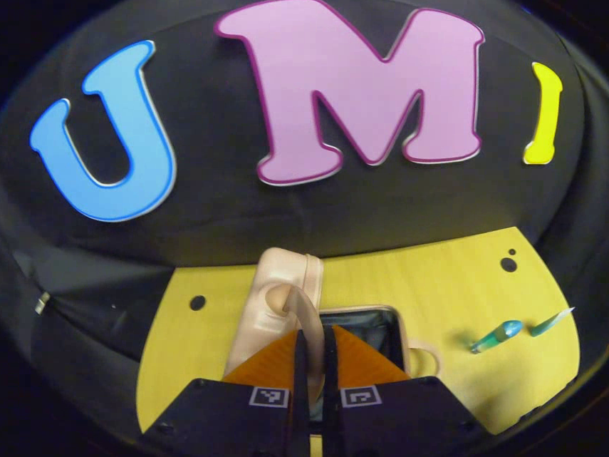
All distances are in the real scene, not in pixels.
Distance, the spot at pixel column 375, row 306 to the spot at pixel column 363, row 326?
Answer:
60 mm
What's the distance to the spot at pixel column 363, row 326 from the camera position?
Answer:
415 mm
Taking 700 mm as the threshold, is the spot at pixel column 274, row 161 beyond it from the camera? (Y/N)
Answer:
N
